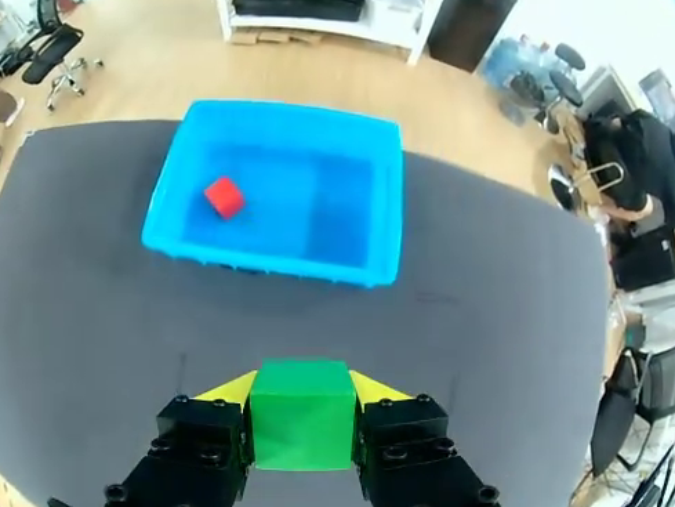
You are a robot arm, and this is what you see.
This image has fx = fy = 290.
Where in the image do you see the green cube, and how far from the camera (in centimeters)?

[302, 413], 8.5 centimeters

